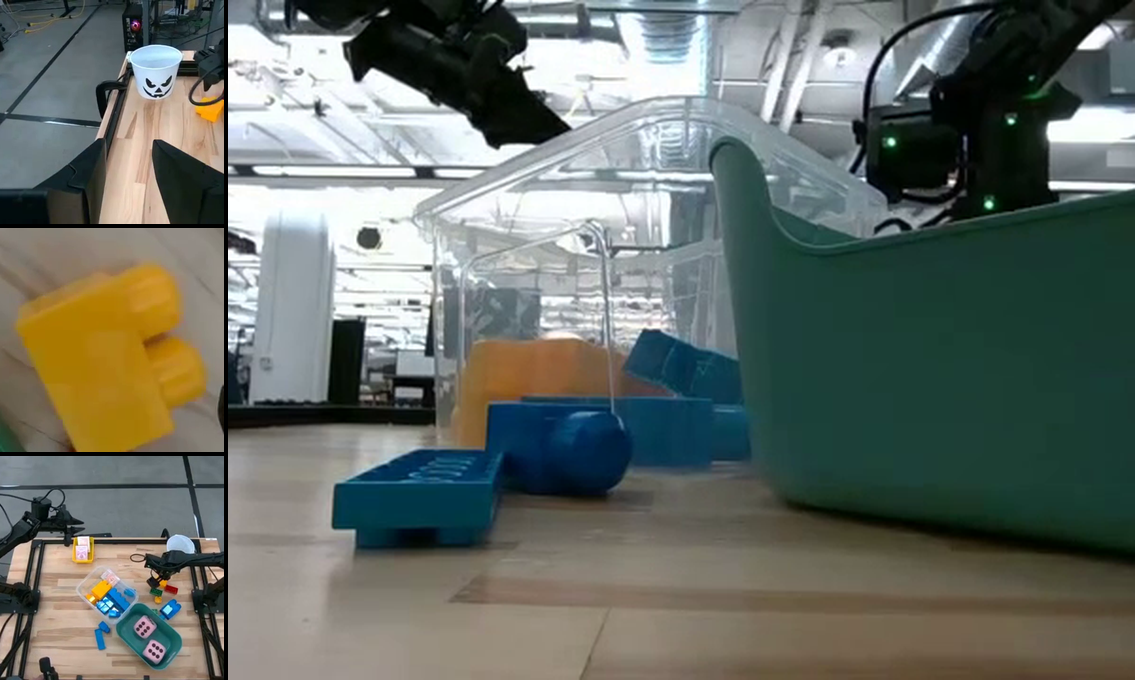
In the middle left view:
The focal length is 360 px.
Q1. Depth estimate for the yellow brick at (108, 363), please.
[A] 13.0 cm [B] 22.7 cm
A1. A

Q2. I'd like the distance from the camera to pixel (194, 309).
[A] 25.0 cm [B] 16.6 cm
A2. B

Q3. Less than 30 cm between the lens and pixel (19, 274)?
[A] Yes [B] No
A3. A

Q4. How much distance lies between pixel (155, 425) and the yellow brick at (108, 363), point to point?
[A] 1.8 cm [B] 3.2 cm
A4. B

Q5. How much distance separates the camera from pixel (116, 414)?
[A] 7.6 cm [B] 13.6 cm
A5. B

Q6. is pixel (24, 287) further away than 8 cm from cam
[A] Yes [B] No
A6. A

